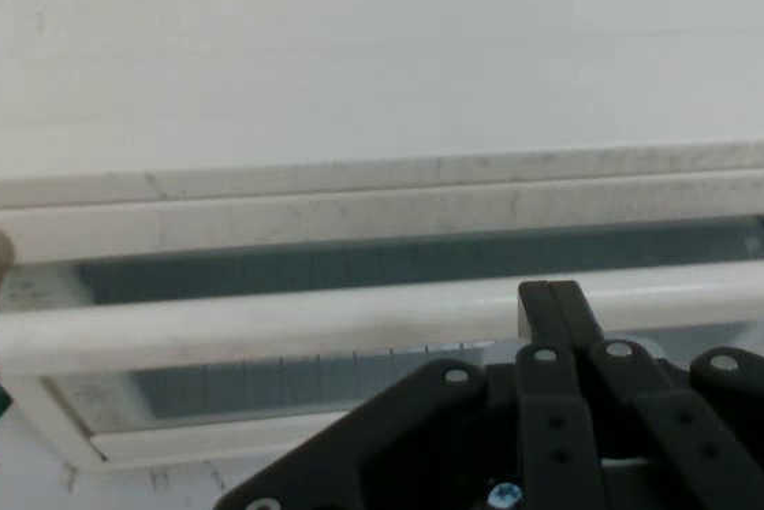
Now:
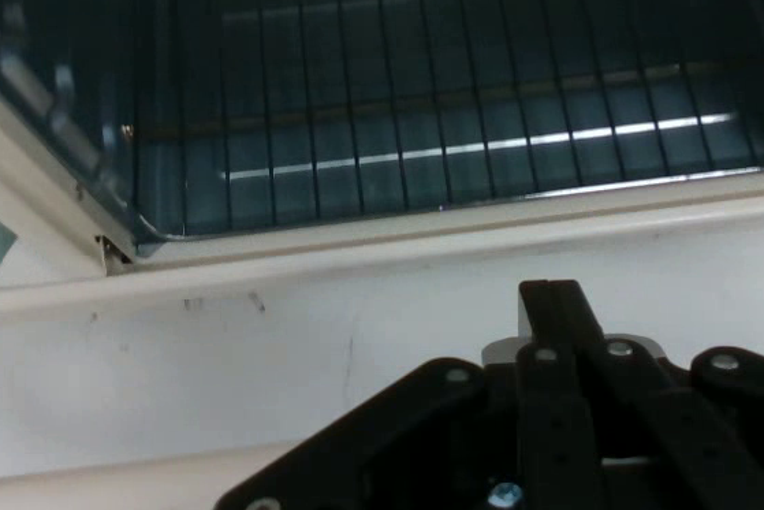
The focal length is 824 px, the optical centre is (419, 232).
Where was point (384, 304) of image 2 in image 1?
hidden
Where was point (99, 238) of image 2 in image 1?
[93, 426]
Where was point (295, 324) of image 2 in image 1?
hidden
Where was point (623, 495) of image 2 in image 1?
on the gripper
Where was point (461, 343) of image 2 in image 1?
out of view
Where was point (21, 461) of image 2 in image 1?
out of view
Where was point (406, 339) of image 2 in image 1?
out of view
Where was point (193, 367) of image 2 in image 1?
out of view
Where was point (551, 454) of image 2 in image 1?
on the gripper
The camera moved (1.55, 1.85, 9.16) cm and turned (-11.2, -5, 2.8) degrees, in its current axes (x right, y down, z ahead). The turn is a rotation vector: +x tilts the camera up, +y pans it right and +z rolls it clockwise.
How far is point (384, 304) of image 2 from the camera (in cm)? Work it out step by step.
Match in image 1: hidden, so can't triangulate
Depth by eye ≈ 44.2 cm
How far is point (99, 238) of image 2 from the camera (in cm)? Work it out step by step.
Match in image 1: (93, 426)
Lens distortion: small
Corrected for the turn = (93, 426) rotated by (11.2, 5, -2.8) degrees = (187, 271)
Shift in x = 187 − 99 = 88 px
Pixels from centre = 187 − 419 = -232 px
Depth = (focal length × move right − pixels from centre × move ahead) / shift = (824 × 1.55 − (-232) × 9.16) / 88 = (1277.2 − (-2125.12)) / 88 = 3402.32 / 88 = 38.7 cm
